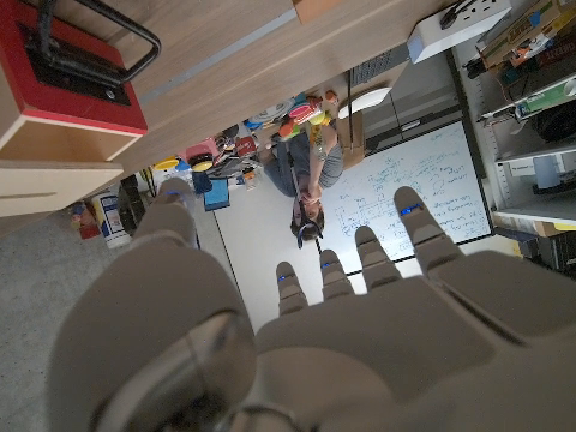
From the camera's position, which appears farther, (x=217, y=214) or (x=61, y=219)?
(x=217, y=214)

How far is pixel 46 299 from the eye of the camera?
0.911 meters

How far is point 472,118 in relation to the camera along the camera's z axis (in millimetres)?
1981

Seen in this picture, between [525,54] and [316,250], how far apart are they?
5.593 ft

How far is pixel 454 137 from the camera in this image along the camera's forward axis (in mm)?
1980

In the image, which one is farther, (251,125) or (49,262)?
(49,262)

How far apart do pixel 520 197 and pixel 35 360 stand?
111.04 inches

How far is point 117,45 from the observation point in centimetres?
28.5

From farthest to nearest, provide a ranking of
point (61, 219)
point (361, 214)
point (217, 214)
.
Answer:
point (217, 214) > point (361, 214) > point (61, 219)

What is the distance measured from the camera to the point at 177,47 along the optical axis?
326 millimetres

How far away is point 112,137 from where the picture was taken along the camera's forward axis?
11.48 inches

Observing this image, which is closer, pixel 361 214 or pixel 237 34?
pixel 237 34

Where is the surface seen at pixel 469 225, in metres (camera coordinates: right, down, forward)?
(1.282, 0.064, 2.017)

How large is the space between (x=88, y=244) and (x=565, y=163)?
98.24 inches

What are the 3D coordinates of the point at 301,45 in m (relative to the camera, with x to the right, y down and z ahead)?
(0.019, -0.250, 0.439)

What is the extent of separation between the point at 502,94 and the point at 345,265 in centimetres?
149.9

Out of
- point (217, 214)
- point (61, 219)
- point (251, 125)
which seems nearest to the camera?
point (251, 125)

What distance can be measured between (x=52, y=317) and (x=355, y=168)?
76.44 inches

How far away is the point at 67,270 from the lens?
1.022 meters

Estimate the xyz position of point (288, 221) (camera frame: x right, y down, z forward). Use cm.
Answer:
(-0.6, 4.9, 246.2)

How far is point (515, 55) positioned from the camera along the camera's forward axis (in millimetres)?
1572

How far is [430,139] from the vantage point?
200.0cm

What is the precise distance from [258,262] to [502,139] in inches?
80.65
